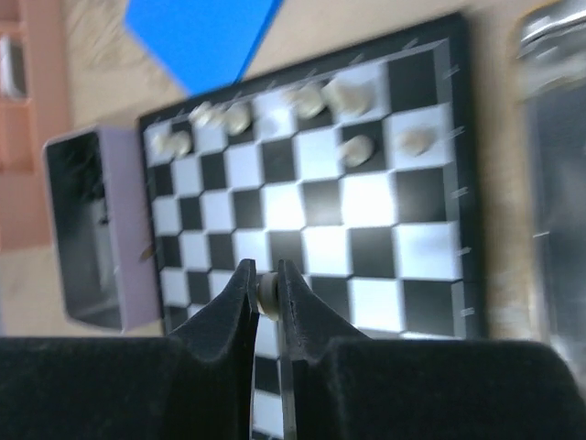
### What is the distance between the camera and the spot at pixel (x=544, y=181)? Use a full sentence.
The spot at pixel (x=544, y=181) lies at roughly 205 millimeters from the camera.

### how far away is the spot at pixel (x=377, y=105) from the camera in this shot
Use a full sentence.
The spot at pixel (x=377, y=105) sits 234 millimeters from the camera.

### What's the z-distance of the spot at pixel (x=450, y=240) from the camera? Use a full sentence.
Along the camera's viewing axis, the spot at pixel (x=450, y=240) is 220 millimeters out.

### Report the depth value at the spot at pixel (x=115, y=322). Use a full sentence.
The photo places the spot at pixel (x=115, y=322) at a depth of 391 millimeters.

### Estimate the camera's range to the spot at pixel (x=457, y=273). Use a full sentence.
From the viewpoint of this photo, the spot at pixel (x=457, y=273) is 220 millimeters away.

